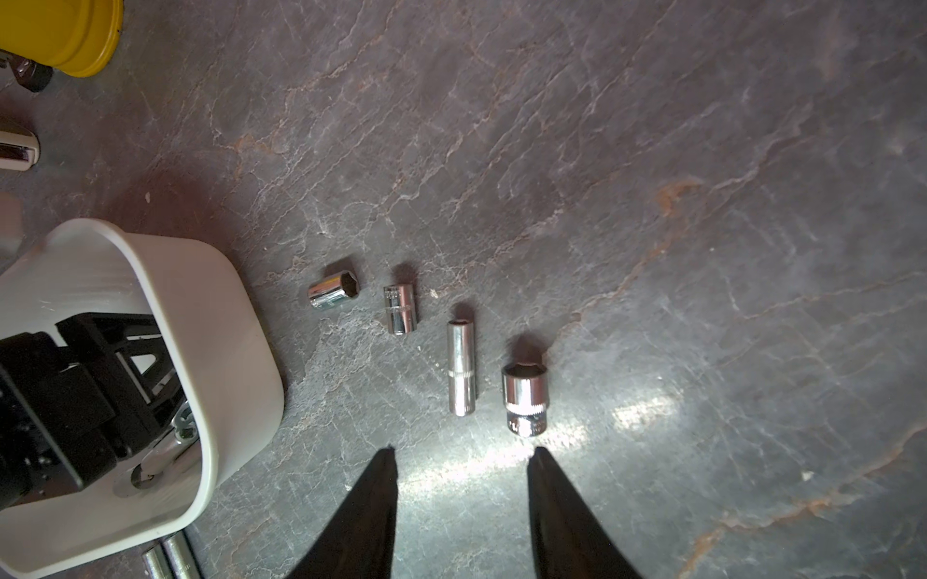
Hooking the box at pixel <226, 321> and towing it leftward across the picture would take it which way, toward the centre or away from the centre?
away from the centre
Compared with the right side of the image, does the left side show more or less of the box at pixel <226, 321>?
more
